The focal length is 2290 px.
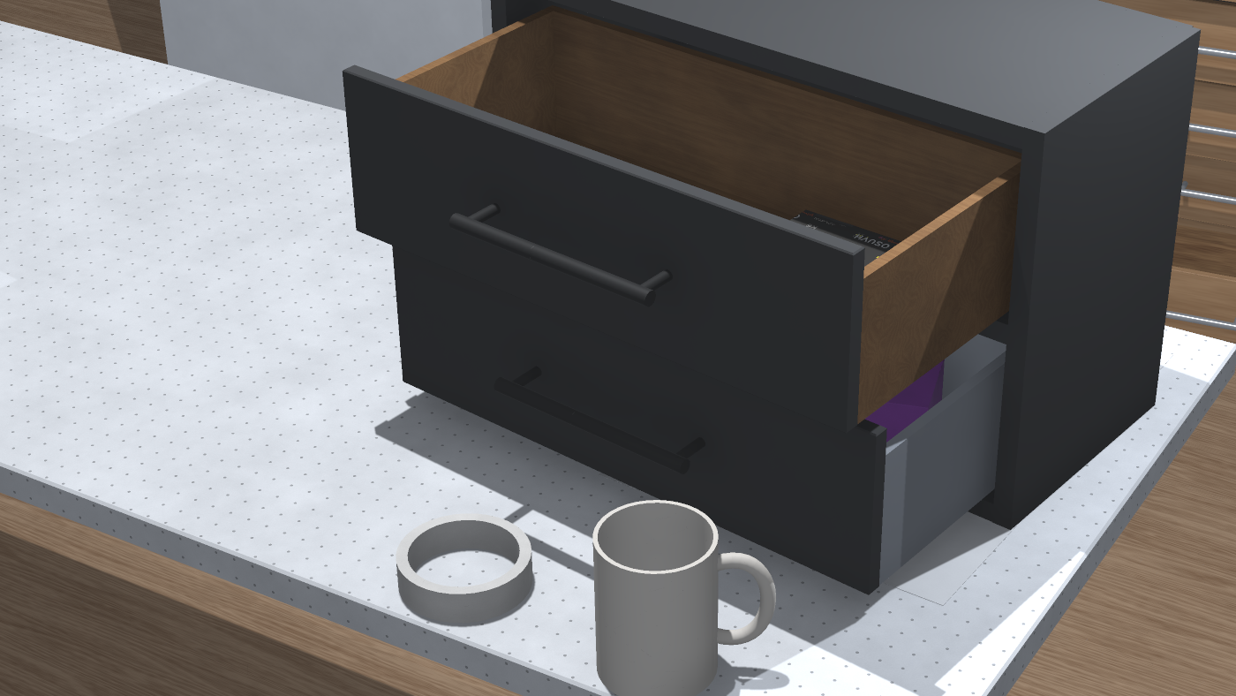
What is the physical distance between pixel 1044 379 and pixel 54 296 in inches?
33.03

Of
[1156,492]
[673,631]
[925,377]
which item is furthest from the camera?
[1156,492]

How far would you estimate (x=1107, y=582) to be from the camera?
9.709ft

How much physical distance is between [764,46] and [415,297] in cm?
32.9

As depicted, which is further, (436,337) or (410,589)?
(436,337)

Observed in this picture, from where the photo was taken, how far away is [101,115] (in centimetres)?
221.4

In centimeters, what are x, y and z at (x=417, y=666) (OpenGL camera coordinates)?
(-24.9, -39.4, -283.9)

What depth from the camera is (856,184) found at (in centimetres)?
161.0

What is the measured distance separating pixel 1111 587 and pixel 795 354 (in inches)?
64.83

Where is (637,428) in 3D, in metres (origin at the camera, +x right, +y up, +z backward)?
(0.014, -0.056, -1.599)

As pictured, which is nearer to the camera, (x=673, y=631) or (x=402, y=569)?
(x=673, y=631)

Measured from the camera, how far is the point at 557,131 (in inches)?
70.37

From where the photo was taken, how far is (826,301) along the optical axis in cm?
138.3

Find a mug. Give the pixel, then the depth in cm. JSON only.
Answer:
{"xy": [665, 609], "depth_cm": 141.3}

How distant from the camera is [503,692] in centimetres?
279.3

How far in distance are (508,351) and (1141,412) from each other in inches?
18.85

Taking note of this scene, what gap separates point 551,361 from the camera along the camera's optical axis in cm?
163.0

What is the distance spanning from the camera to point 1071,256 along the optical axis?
1.536 metres
